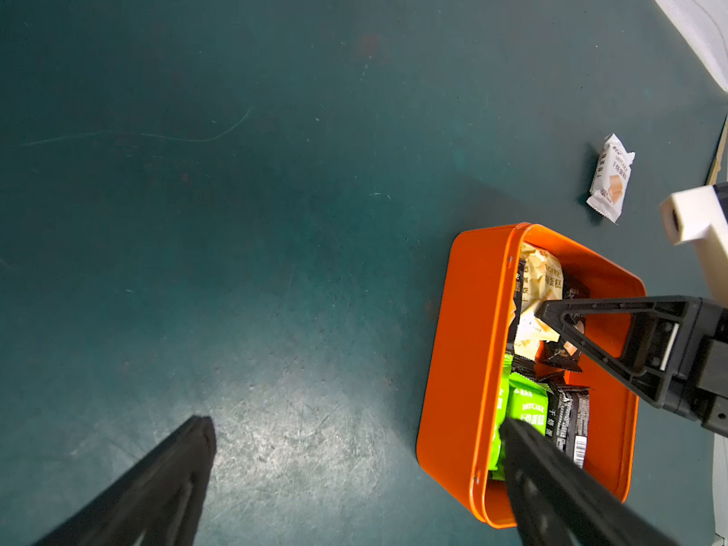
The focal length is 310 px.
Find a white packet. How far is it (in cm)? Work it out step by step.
Position in the image: (615, 160)
Opposite edges: (601, 214), (621, 143)
Size in the image = sqrt((621 - 601)**2 + (214 - 143)**2) = 74 px
Physical size ~ 8.2 cm
Depth = focal length * physical size / size in the image = 310 * 8.2 / 74 = 34.4 cm
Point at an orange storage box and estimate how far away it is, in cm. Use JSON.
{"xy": [457, 423], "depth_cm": 19.8}
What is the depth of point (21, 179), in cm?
13.3
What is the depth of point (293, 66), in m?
0.19
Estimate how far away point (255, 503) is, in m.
0.17
